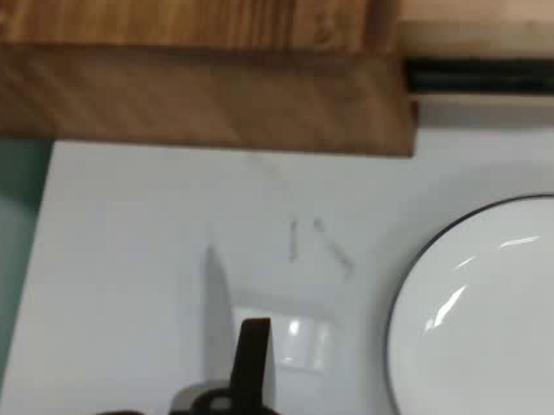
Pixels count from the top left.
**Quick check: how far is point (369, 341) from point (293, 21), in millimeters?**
roughly 193 mm

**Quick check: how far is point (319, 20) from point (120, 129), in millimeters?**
roughly 188 mm

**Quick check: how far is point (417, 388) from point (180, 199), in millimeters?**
roughly 199 mm

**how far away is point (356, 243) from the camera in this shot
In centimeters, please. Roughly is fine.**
Roughly 48 cm from the viewpoint.

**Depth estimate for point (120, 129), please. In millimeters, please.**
519 mm from the camera.

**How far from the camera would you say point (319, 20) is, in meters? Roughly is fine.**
Maybe 0.38 m.

